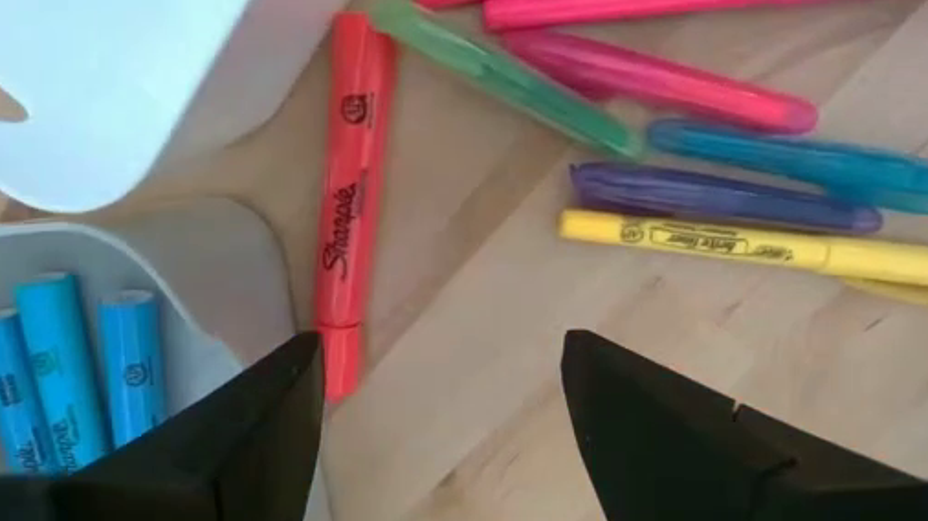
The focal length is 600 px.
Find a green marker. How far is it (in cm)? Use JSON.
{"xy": [497, 72], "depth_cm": 16.1}
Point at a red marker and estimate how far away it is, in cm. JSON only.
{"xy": [364, 48], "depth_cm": 16.5}
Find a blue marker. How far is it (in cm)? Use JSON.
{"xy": [50, 296], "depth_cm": 19.7}
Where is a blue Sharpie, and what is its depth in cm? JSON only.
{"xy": [131, 338], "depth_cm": 19.7}
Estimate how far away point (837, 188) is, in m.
0.167
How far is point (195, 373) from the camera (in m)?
0.215
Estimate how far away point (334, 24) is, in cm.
17.0
